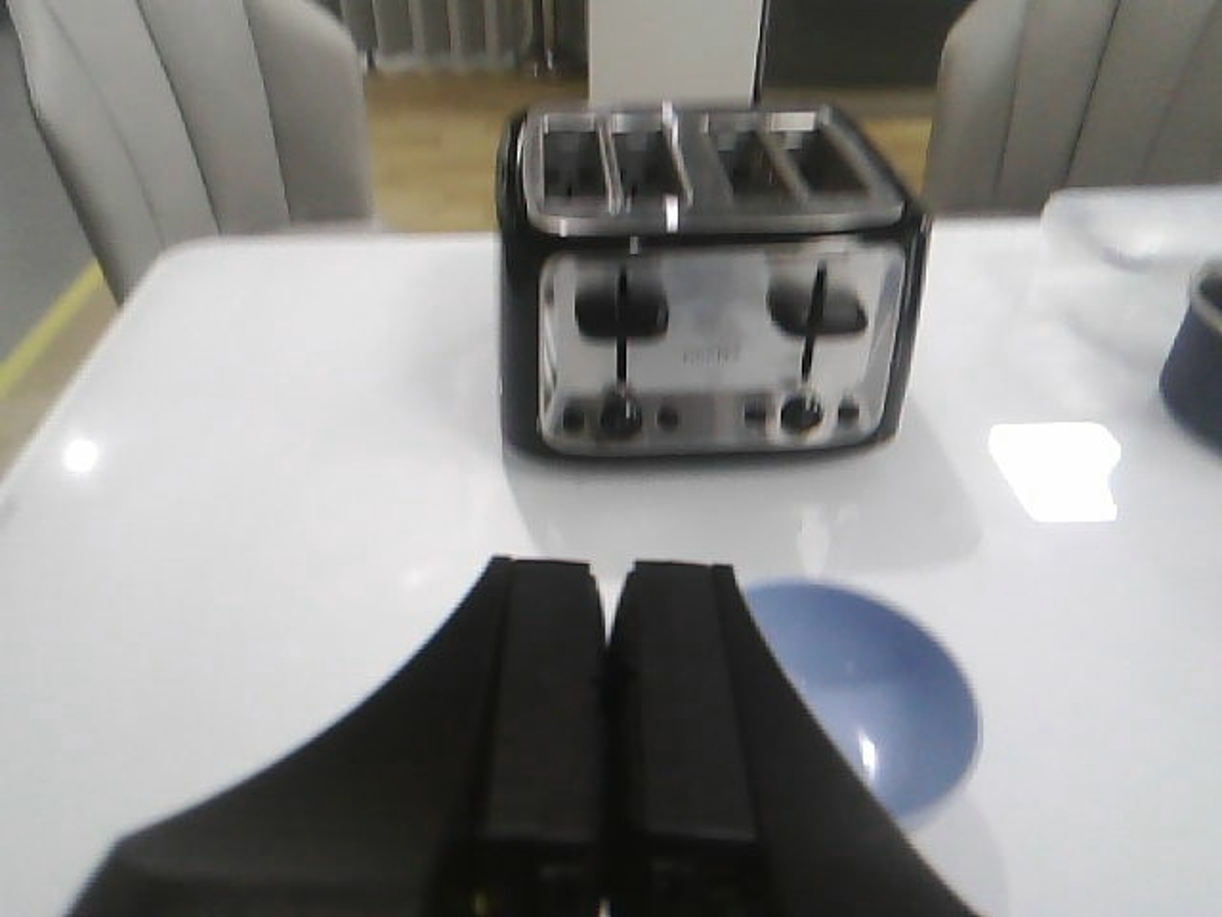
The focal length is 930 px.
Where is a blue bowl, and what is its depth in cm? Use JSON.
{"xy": [875, 679], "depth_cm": 46.0}
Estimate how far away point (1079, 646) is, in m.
0.51
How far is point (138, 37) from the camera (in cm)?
139.1
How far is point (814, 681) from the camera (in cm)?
47.0
